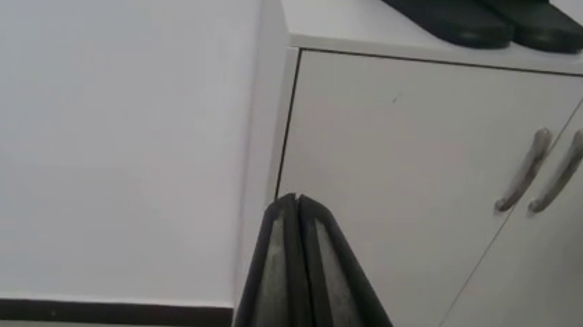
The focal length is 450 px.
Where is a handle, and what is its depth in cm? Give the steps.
Location: (534, 159)
Opposite edges: (502, 212), (549, 130)
Size in the image = √((549 - 502)² + (212 - 130)²) = 95 px
Physical size ≈ 9.8 cm
Depth = focal length × physical size / size in the image = 450 × 9.8 / 95 = 46.4 cm
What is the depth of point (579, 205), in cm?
51.3
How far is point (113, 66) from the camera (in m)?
0.685
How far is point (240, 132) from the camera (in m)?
0.757
